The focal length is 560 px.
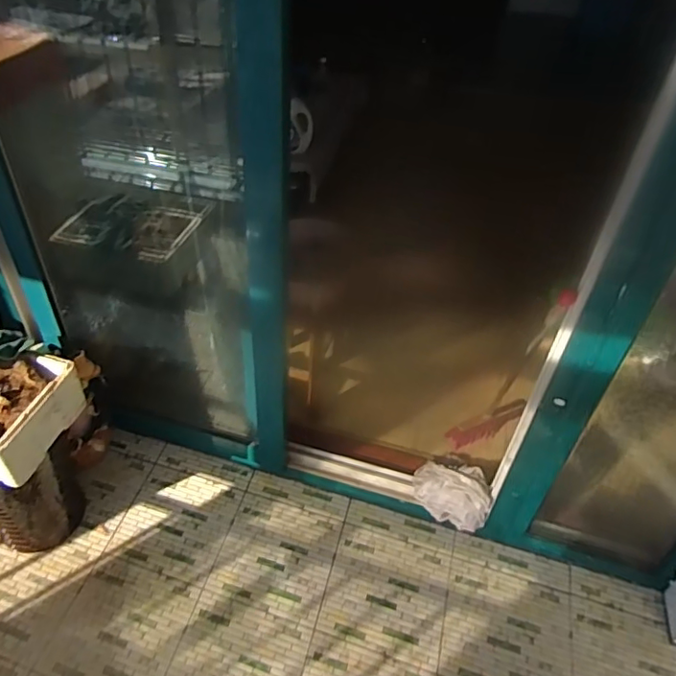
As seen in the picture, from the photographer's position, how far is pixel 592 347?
1.121 m

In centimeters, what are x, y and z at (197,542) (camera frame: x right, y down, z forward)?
(-40.0, 57.2, 156.0)

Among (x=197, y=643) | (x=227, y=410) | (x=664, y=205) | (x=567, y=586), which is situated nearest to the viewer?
(x=664, y=205)

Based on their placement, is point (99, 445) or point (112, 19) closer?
point (99, 445)

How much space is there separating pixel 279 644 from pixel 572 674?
27.52 inches

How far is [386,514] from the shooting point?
5.431ft

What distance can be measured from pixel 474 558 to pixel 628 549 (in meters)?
0.407

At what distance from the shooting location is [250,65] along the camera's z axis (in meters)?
0.921

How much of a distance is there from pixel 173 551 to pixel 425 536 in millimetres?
706

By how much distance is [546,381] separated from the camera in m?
1.243

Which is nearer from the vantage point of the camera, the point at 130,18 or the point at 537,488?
the point at 537,488

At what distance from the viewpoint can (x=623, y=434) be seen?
1957 millimetres

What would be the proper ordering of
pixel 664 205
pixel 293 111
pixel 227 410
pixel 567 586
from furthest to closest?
pixel 293 111
pixel 227 410
pixel 567 586
pixel 664 205

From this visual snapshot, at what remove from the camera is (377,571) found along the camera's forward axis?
1.545 metres

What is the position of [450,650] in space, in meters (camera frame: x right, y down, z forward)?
(0.265, 0.756, 1.419)

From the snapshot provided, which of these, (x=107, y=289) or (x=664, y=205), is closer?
(x=664, y=205)

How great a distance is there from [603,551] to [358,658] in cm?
73.3

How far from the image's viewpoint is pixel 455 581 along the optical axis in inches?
61.35

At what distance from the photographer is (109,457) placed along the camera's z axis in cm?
170.8

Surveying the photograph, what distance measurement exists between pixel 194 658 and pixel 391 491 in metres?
0.678

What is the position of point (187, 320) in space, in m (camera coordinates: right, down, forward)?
(-0.582, -0.067, 2.099)

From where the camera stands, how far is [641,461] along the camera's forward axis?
6.178ft

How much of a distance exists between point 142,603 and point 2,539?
468 mm
